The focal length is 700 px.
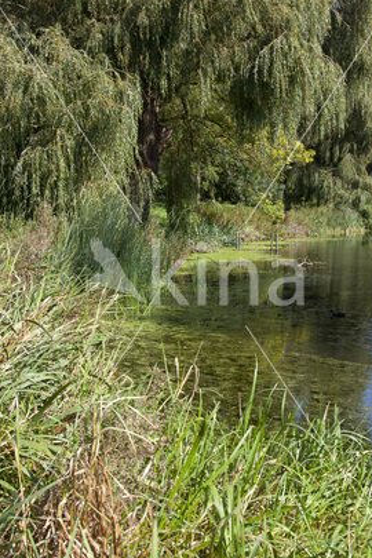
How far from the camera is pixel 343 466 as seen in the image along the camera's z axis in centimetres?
331

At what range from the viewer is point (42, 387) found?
3.03m

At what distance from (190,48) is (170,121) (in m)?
2.51

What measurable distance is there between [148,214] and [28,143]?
3.25m

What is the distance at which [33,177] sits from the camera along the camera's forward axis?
336 inches

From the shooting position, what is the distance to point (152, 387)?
3.42 meters

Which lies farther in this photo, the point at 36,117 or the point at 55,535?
the point at 36,117

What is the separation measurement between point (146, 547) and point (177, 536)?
0.64 feet

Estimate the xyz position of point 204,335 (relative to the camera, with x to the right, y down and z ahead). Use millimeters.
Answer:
(189, 571, 7065)

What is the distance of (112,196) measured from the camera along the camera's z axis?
9.09 m

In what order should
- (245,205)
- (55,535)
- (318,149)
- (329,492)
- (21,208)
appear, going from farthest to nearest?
(318,149)
(245,205)
(21,208)
(329,492)
(55,535)

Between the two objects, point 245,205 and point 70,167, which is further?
point 245,205

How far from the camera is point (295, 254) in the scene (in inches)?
710

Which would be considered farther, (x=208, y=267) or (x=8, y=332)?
(x=208, y=267)

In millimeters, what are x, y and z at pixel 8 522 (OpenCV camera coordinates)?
(-533, 735, 2117)

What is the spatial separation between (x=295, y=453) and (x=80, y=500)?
1.59 metres

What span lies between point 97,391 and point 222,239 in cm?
1579

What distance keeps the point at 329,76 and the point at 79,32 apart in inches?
163

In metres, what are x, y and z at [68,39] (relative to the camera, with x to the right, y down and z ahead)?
(-1.59, -3.23, 9.41)

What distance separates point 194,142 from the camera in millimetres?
13543

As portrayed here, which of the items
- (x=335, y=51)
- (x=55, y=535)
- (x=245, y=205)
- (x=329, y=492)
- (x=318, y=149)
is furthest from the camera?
(x=318, y=149)

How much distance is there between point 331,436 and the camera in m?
3.42

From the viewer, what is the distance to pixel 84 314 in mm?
3584
